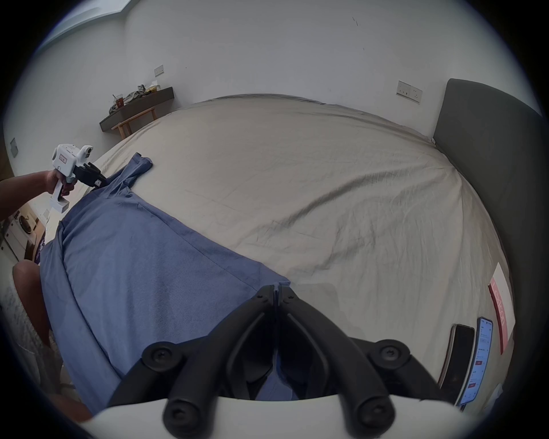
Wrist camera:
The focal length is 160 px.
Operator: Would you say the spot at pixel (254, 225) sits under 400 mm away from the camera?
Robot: Yes.
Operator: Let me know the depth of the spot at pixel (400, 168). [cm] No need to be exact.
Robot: About 32 cm.
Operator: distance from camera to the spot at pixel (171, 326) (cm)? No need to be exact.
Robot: About 12 cm.
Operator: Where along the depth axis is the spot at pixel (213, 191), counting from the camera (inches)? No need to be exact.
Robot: About 10 in.
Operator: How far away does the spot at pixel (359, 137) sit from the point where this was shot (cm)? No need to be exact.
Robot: About 44 cm.
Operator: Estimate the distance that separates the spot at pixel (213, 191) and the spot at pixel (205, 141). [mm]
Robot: About 254 mm.
